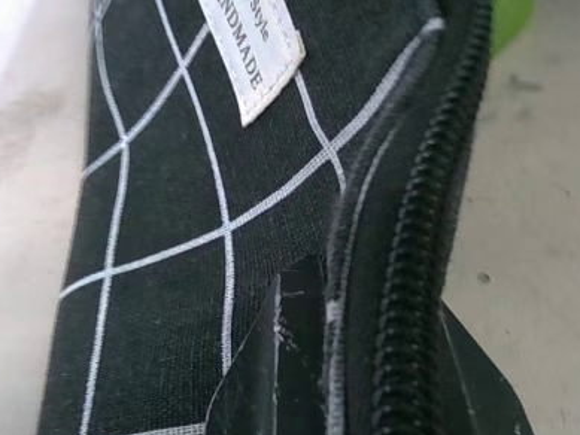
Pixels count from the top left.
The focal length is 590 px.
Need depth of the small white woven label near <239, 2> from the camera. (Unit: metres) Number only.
0.12
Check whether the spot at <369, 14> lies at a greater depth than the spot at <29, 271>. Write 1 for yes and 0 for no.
0
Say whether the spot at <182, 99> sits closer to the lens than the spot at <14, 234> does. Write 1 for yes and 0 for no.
1
